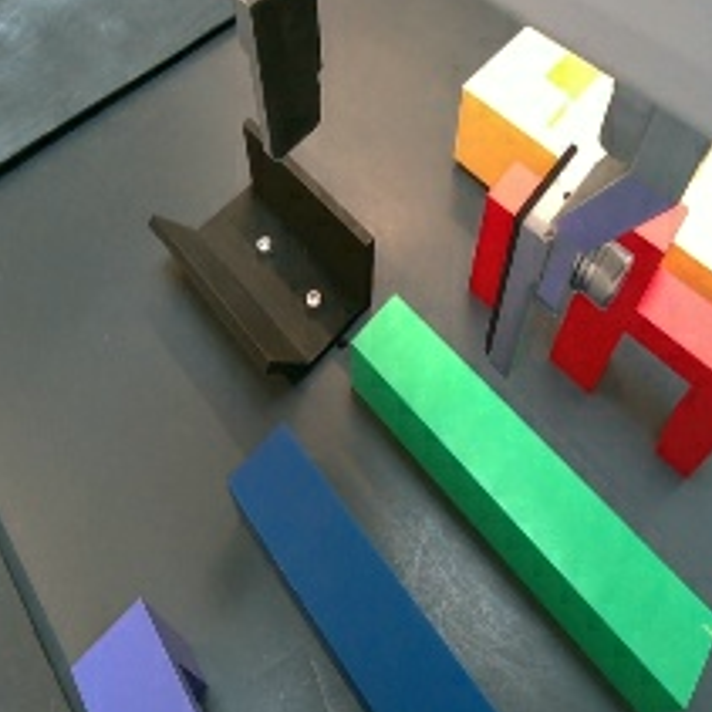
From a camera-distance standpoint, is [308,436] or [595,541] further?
[308,436]

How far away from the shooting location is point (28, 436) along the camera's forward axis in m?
0.313

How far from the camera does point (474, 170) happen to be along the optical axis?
0.398 meters

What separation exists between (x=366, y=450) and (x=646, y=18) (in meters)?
0.263

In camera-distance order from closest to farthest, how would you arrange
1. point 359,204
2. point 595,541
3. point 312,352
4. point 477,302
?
point 595,541, point 312,352, point 477,302, point 359,204

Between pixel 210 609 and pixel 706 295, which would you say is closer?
pixel 210 609

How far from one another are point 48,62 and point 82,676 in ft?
1.244

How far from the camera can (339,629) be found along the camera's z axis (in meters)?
0.234

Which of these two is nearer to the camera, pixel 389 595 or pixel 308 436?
pixel 389 595

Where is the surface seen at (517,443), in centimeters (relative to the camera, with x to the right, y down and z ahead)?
(8.3, 3.4, 27.0)

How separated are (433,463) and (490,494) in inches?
1.57

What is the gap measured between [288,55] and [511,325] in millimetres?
94

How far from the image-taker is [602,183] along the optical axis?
0.097 metres

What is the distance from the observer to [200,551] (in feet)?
0.937

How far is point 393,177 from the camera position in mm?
403

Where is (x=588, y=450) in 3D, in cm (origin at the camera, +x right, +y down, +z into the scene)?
(13.7, 4.2, 30.9)

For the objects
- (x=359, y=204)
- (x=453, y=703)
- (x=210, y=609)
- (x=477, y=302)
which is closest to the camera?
(x=453, y=703)

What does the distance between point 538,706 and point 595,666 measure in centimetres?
3.4

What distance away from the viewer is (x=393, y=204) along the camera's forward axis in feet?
1.285

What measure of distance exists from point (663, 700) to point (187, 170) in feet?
1.274

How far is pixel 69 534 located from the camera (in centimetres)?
28.9

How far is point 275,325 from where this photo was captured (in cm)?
33.6

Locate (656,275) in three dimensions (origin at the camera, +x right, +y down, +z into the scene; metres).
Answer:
(0.161, -0.032, 0.277)
